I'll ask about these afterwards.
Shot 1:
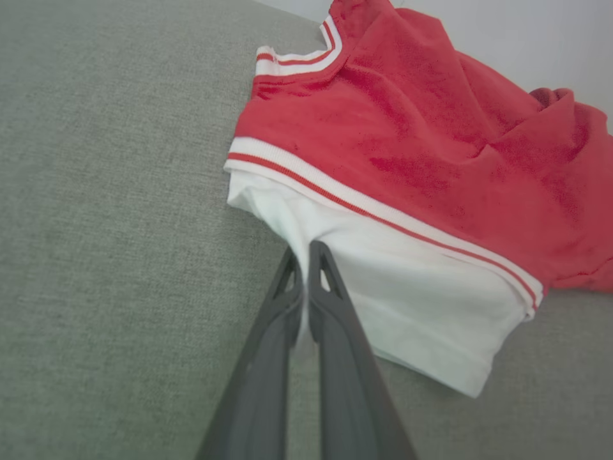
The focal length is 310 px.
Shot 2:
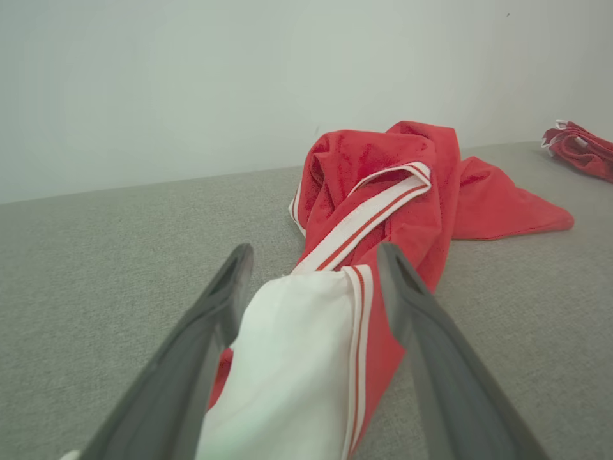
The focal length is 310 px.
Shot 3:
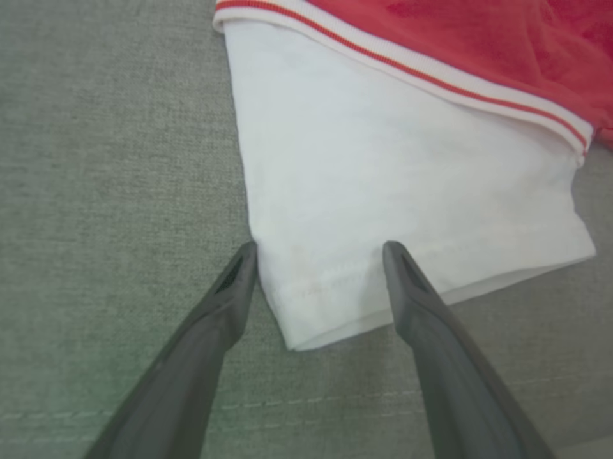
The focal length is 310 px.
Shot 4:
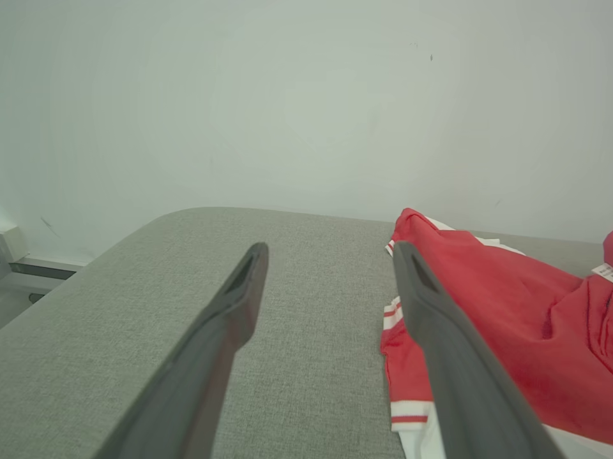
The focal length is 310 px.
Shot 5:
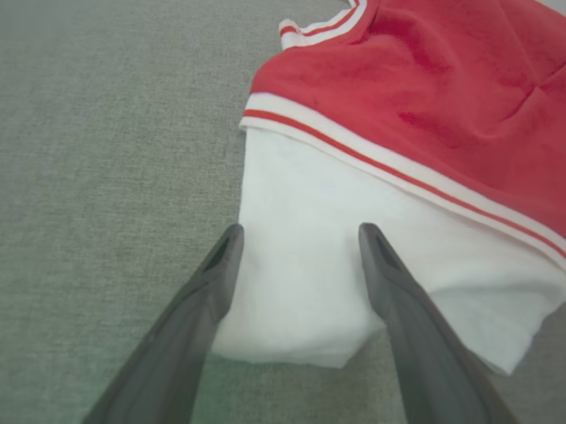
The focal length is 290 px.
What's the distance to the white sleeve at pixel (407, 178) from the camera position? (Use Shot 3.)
12.0 cm

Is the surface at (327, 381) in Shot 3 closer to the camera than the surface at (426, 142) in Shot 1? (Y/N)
Y

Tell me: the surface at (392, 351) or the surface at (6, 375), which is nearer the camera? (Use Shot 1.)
The surface at (6, 375)

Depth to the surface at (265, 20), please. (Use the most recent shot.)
21.0 cm

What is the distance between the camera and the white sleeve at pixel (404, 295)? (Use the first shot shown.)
13.7 cm

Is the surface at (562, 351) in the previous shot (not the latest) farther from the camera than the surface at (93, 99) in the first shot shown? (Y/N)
Y

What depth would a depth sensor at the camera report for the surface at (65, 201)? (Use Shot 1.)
12.5 cm

